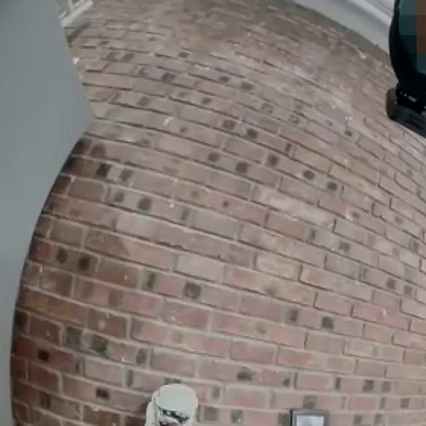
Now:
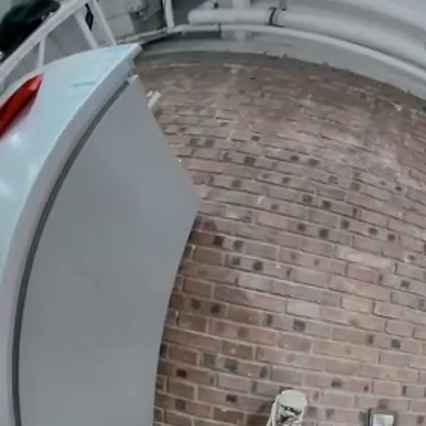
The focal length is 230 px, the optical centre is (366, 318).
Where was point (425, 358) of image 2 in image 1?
[365, 343]
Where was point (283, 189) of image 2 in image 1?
[200, 110]
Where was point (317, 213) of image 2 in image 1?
[237, 143]
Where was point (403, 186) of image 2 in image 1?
[355, 132]
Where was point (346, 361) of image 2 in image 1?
[257, 344]
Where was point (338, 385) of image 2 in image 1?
[247, 377]
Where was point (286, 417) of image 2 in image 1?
[167, 425]
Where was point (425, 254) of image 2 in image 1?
[372, 214]
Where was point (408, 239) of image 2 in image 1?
[353, 193]
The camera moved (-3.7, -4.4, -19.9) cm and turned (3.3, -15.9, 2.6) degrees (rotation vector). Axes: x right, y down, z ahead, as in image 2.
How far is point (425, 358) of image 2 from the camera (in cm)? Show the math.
In image 1: (365, 343)
Lens distortion: small
Without the rotation = (365, 343) rotated by (-3.3, 15.9, -2.6) degrees = (432, 356)
Disparity in x = 432 - 425 = 7 px, too small to triangulate
Depth ~ 87.0 cm
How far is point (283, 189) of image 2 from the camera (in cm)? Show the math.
In image 1: (200, 110)
Lens distortion: too large to triangulate
Depth ~ 74.9 cm
